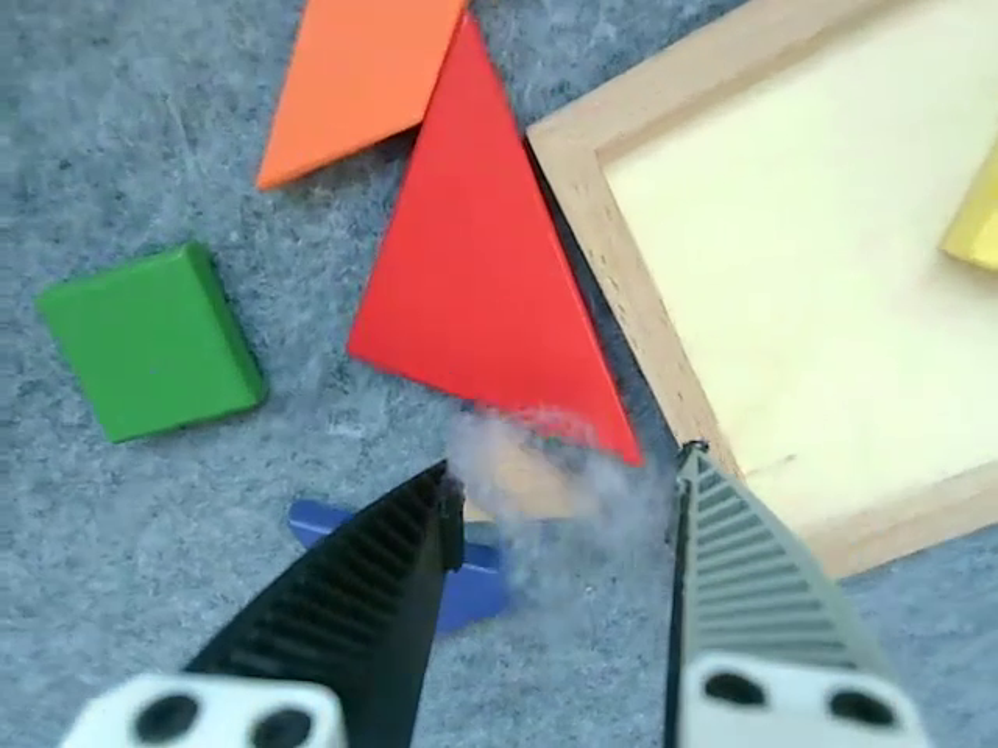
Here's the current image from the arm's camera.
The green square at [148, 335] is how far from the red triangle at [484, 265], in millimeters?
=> About 70 mm, straight-line.
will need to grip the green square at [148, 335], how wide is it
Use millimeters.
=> Around 35 mm across.
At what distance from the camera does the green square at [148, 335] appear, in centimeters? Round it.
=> I'd say 14 cm.
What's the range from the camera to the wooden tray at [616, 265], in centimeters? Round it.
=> Close to 14 cm.
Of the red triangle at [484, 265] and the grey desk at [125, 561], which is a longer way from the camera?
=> The grey desk lies farther out.
